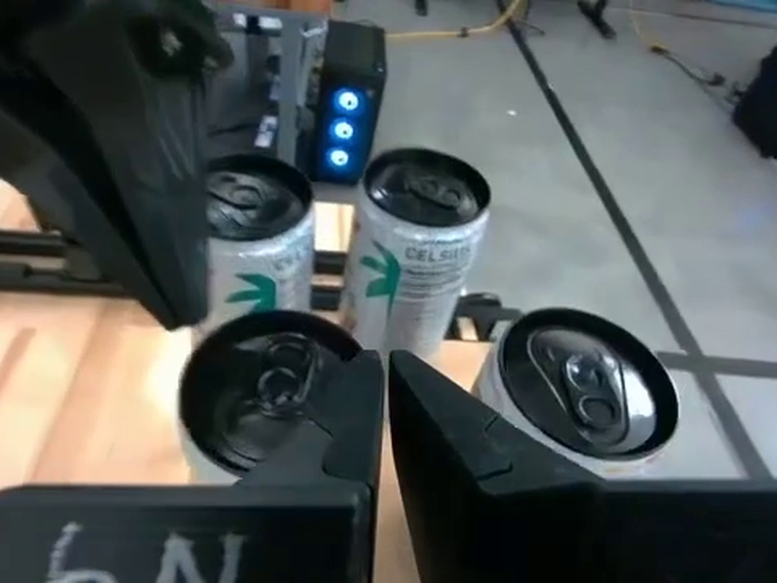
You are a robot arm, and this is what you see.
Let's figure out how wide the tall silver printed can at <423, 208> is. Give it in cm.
5.1cm

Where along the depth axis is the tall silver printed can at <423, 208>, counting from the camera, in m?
0.209m

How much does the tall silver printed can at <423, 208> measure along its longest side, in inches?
3.7in

